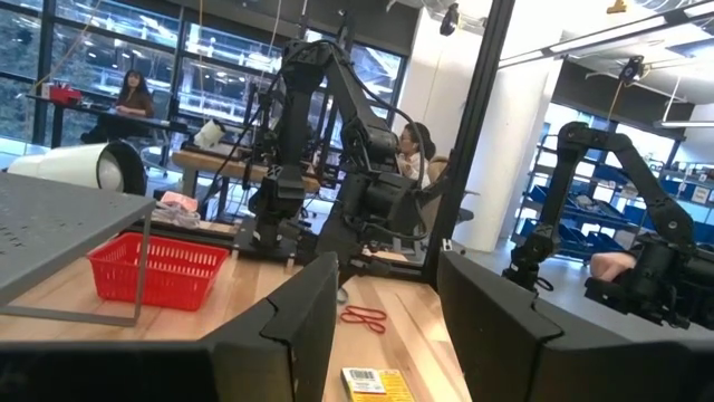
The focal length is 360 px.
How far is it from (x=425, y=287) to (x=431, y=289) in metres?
0.013

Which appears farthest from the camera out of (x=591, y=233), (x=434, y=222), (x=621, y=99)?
(x=591, y=233)

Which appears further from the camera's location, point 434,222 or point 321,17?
point 321,17

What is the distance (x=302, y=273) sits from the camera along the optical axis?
3.48 inches

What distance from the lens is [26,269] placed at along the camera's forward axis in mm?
205

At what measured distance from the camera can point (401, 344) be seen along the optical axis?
0.521 m

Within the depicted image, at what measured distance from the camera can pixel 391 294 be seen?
0.693m

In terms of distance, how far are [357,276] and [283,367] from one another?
27.66 inches

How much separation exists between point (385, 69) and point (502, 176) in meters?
1.789

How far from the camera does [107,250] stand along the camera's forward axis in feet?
1.596

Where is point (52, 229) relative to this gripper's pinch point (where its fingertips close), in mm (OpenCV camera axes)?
(-237, -1, 155)

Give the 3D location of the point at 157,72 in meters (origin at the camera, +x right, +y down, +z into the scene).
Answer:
(-2.001, -1.315, 3.558)

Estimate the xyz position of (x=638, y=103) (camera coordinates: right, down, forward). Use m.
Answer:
(3.302, -1.195, 4.223)

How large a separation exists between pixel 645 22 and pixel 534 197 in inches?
89.44

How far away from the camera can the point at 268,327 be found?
6.1 centimetres

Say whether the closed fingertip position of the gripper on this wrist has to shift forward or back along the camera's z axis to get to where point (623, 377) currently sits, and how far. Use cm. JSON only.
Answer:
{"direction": "back", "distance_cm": 6.7}

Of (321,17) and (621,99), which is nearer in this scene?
(321,17)

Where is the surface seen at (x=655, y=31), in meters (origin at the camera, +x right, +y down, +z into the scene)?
(1.984, -1.156, 2.395)

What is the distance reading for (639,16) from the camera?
8.002ft

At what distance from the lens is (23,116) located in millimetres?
3486

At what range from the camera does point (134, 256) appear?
0.545 metres

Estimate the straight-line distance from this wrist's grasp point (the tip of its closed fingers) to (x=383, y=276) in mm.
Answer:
683

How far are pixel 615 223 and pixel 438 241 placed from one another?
534.3cm

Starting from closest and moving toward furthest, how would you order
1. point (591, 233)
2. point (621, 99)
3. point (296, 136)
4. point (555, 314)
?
point (555, 314) < point (296, 136) < point (621, 99) < point (591, 233)

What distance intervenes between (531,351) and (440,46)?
14.865 ft

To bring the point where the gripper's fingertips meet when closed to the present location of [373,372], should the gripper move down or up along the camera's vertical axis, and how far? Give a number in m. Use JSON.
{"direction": "down", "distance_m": 0.178}

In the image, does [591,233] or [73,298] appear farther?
[591,233]
